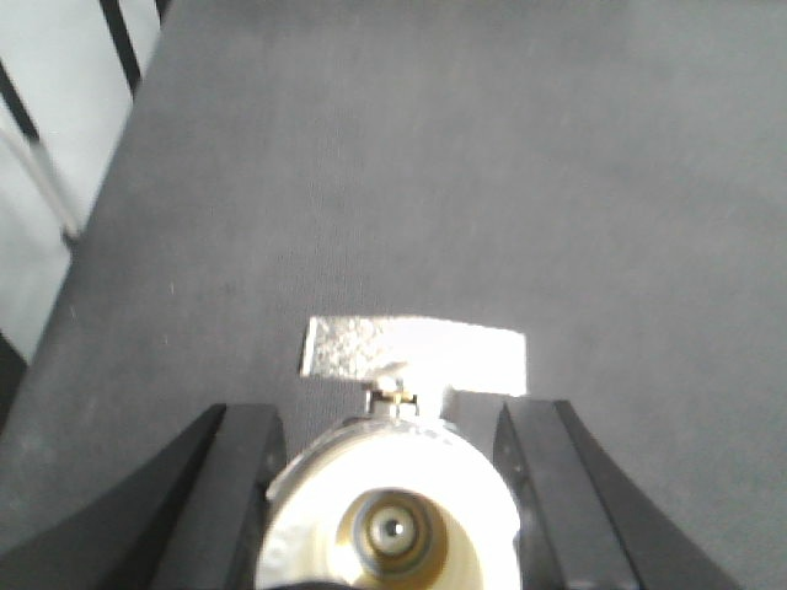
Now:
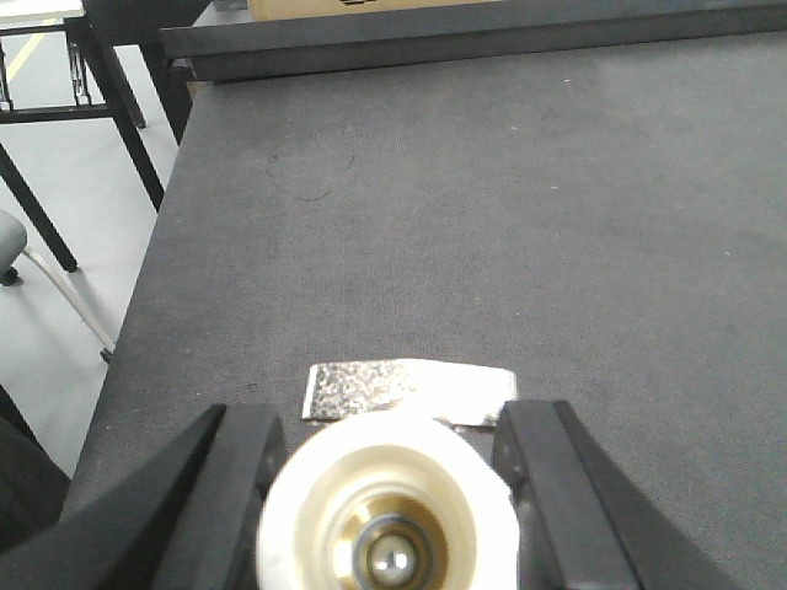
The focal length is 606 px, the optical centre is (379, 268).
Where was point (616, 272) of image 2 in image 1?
[618, 217]
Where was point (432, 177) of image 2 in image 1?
[439, 90]
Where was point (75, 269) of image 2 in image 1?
[36, 137]
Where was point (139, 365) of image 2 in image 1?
[109, 251]
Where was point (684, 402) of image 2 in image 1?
[667, 356]
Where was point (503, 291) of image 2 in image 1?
[500, 222]
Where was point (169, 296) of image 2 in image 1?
[145, 181]
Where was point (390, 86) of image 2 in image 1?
out of view
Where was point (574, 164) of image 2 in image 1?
[589, 97]
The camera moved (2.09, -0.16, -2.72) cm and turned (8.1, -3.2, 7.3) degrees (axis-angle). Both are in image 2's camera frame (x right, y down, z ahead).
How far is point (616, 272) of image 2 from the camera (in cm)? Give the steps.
Match in image 1: (618, 217)
Lens distortion: small
Corrected for the turn = (618, 217) rotated by (-8.1, 3.2, -7.3) degrees = (653, 270)
Shift in x = 653 − 616 = 37 px
Pixels from centre = 653 − 379 = 274 px
Depth = (focal length × move right − pixels from centre × move ahead) ÷ shift = (606 × 2.09 − 274 × (-2.72)) ÷ 37 = (1266.54 − (-745.28)) ÷ 37 = 2011.82 ÷ 37 = 54.4 cm
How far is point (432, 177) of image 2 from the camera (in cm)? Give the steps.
Match in image 1: (439, 90)
Lens distortion: small
Corrected for the turn = (439, 90) rotated by (-8.1, 3.2, -7.3) degrees = (454, 171)
Shift in x = 454 − 432 = 22 px
Pixels from centre = 454 − 379 = 75 px
Depth = (focal length × move right − pixels from centre × move ahead) ÷ shift = (606 × 2.09 − 75 × (-2.72)) ÷ 22 = (1266.54 − (-204)) ÷ 22 = 1470.54 ÷ 22 = 66.8 cm
